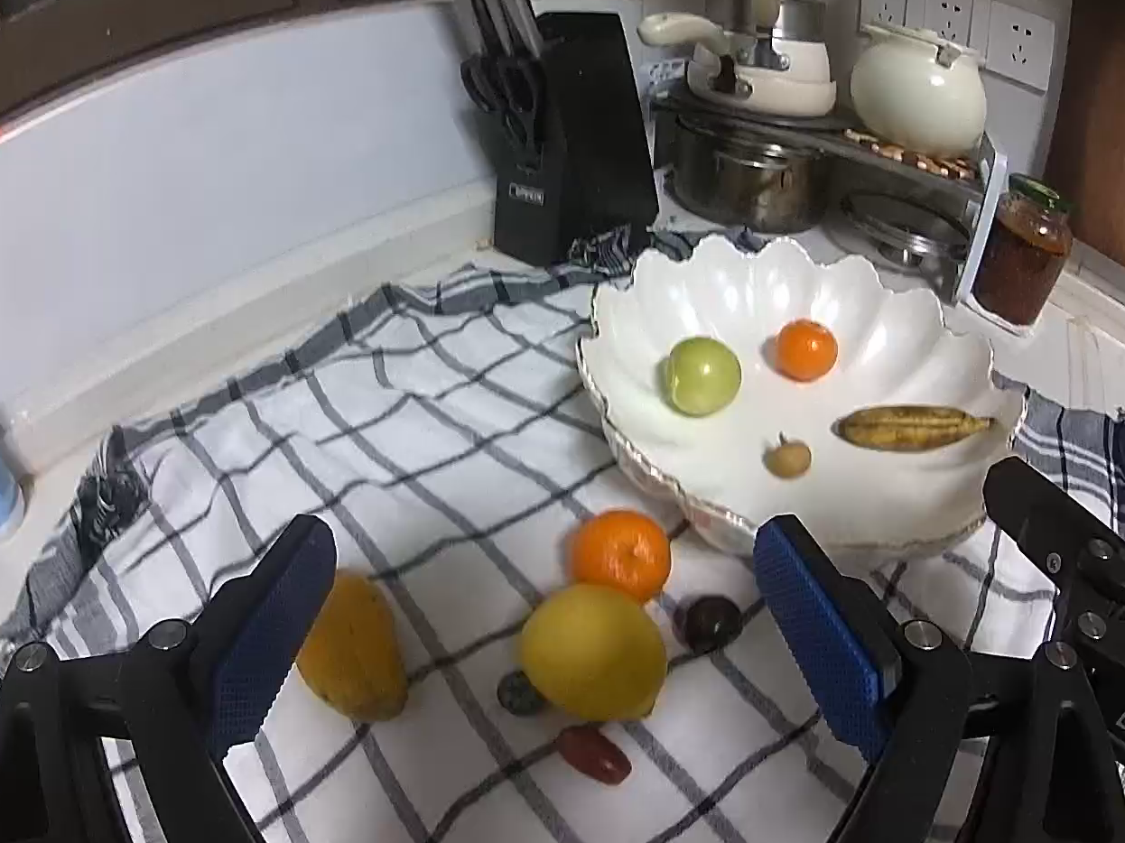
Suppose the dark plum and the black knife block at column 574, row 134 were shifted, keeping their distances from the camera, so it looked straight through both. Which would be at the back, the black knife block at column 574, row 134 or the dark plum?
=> The black knife block
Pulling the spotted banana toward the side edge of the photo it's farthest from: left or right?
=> Left
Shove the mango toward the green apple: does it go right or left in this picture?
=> Right
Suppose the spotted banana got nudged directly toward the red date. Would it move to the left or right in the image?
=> Left
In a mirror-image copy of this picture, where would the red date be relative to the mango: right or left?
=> Left
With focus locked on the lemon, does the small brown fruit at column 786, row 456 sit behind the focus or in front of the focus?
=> Behind the focus
